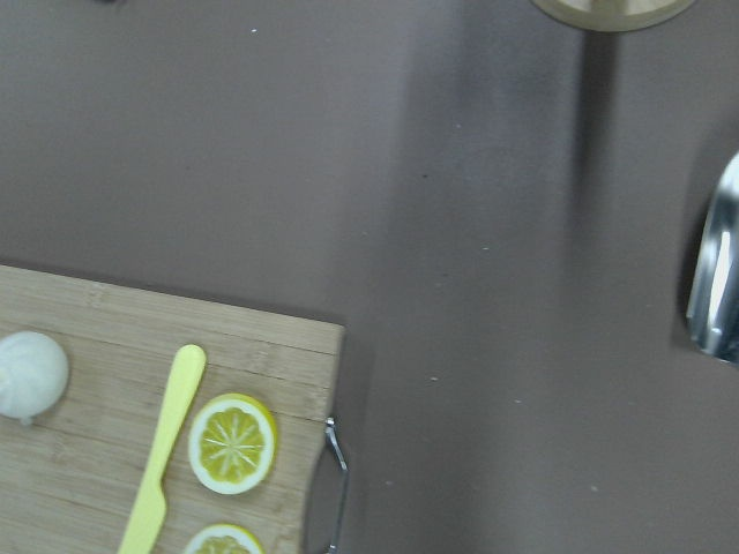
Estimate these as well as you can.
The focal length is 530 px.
| camera distance the spot at pixel (237, 283) minus the spot at pixel (664, 406) | 6 centimeters |
| the spot at pixel (375, 361) depth | 37 centimeters |
| the spot at pixel (232, 473) distance from the spot at pixel (375, 361) | 12 centimeters |
| range to the spot at pixel (232, 473) | 34 centimeters |
| camera-to-spot at pixel (394, 140) distance | 40 centimeters |
| distance between the spot at pixel (331, 35) and the spot at pixel (394, 140) | 10 centimeters |
| sensor-to-spot at pixel (331, 35) distance | 42 centimeters |
